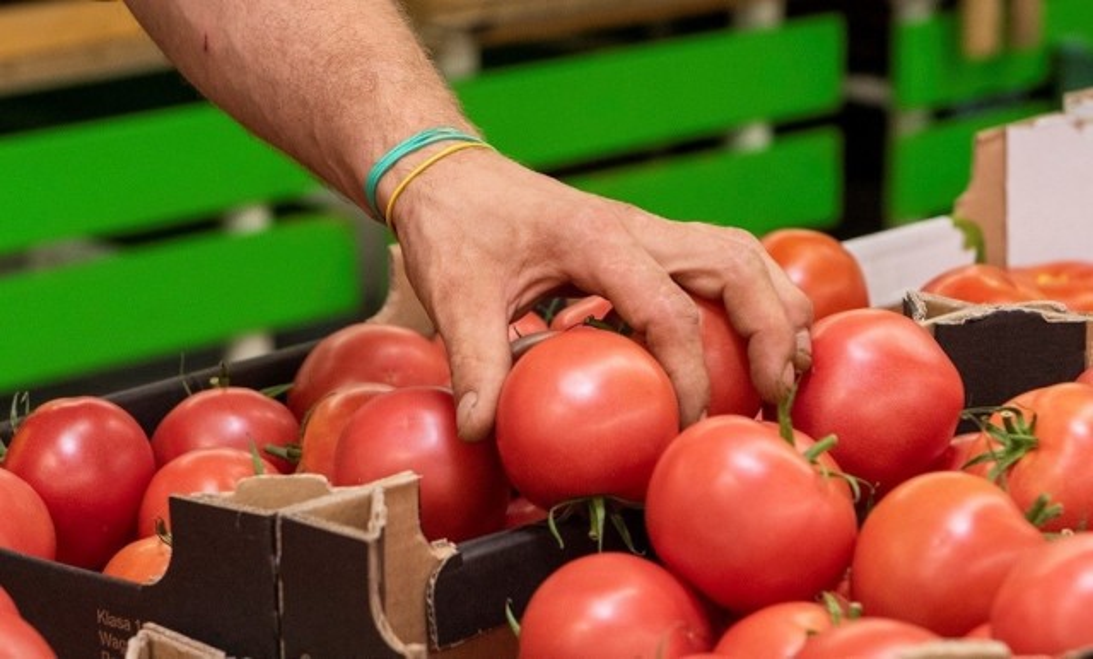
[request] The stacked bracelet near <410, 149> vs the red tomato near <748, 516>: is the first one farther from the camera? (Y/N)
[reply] Y
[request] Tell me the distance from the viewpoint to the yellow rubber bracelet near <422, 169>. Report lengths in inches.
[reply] approximately 44.6 inches
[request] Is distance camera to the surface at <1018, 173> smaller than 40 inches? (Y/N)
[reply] N
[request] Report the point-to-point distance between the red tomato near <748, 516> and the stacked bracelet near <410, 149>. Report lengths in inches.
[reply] approximately 9.8 inches
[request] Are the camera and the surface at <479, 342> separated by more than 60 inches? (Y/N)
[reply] N
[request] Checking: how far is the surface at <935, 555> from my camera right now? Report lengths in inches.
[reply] approximately 37.9 inches
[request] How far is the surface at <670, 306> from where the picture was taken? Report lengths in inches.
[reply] approximately 42.2 inches
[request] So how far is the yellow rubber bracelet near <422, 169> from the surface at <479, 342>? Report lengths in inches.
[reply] approximately 3.7 inches
